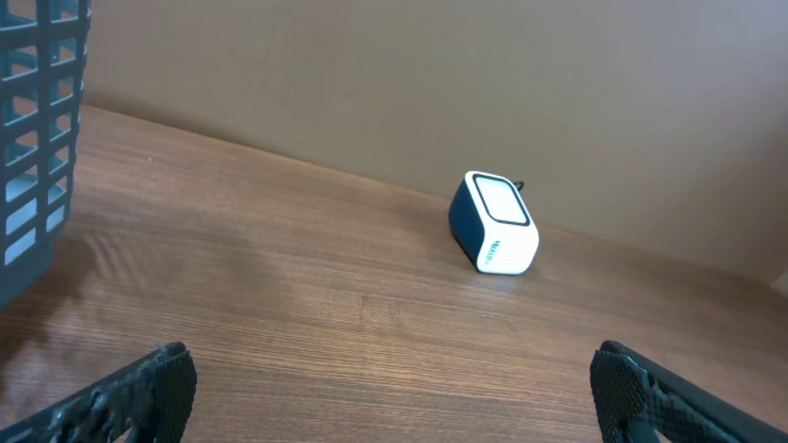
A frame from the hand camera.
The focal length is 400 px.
Measure how far the basket at pixel (44,25) is from the gripper's fingertips.
around 248 millimeters
